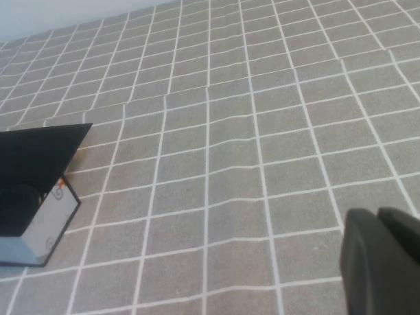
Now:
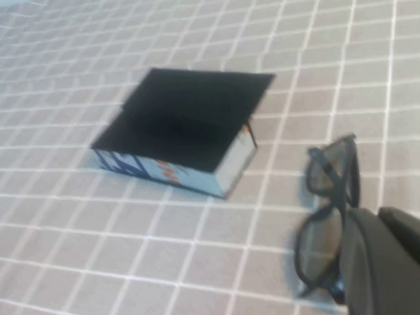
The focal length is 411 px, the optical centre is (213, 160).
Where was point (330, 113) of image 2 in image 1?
[155, 156]
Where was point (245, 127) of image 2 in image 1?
[61, 182]
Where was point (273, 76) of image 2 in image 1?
[91, 125]
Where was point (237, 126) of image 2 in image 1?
[51, 181]
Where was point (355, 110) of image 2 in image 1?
[179, 151]
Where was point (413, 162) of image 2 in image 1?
[233, 190]
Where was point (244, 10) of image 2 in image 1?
[70, 74]
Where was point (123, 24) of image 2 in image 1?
out of view
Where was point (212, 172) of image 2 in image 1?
[20, 236]
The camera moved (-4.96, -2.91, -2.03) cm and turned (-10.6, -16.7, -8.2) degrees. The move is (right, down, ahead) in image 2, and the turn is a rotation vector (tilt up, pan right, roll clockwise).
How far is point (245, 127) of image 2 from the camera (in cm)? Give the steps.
Same point in image 1: (61, 182)
Lens distortion: small
Corrected for the turn = (61, 182) rotated by (10.6, 16.7, 8.2) degrees = (190, 94)
Shift in x = 190 - 245 = -55 px
Pixels from centre = 190 - 213 = -23 px
Depth = (focal length * move right - pixels from centre * move ahead) / shift = (411 * (-4.96) - (-23) * (-2.03)) / (-55) = (-2038.56 - 46.69) / (-55) = -2085.25 / (-55) = 37.9 cm
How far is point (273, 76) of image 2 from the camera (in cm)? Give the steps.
Same point in image 1: (91, 125)
Lens distortion: small
Corrected for the turn = (91, 125) rotated by (10.6, 16.7, 8.2) degrees = (224, 40)
Shift in x = 224 - 273 = -49 px
Pixels from centre = 224 - 213 = 11 px
Depth = (focal length * move right - pixels from centre * move ahead) / shift = (411 * (-4.96) - 11 * (-2.03)) / (-49) = (-2038.56 - (-22.33)) / (-49) = -2016.23 / (-49) = 41.1 cm
